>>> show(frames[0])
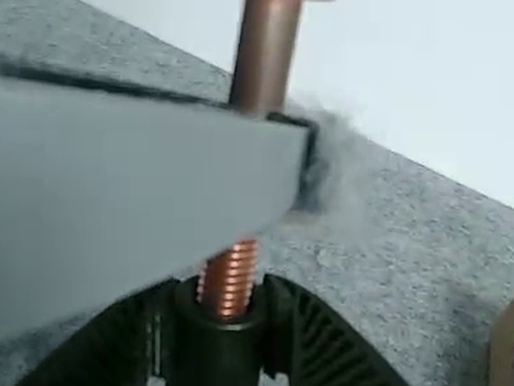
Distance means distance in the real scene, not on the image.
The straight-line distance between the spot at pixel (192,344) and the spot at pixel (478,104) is 368mm.
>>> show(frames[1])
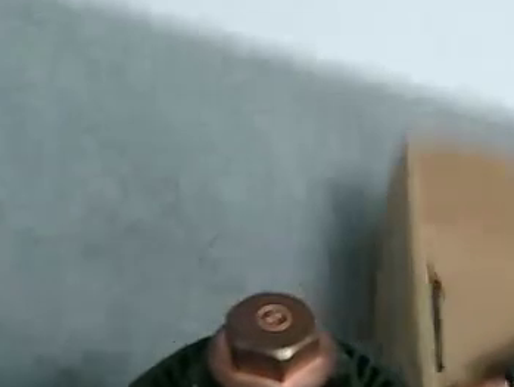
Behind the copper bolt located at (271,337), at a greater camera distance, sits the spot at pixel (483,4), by 288mm.
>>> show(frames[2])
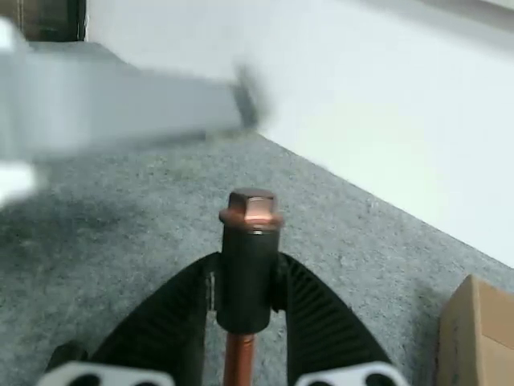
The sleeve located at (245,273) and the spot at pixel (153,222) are 224mm apart.
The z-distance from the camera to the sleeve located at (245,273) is 115mm.
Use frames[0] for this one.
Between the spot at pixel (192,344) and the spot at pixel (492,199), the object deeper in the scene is the spot at pixel (492,199).
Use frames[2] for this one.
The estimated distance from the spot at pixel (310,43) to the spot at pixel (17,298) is 408mm.
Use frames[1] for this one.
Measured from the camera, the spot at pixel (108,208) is 320mm away.
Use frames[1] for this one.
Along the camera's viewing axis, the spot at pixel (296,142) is 400mm out.
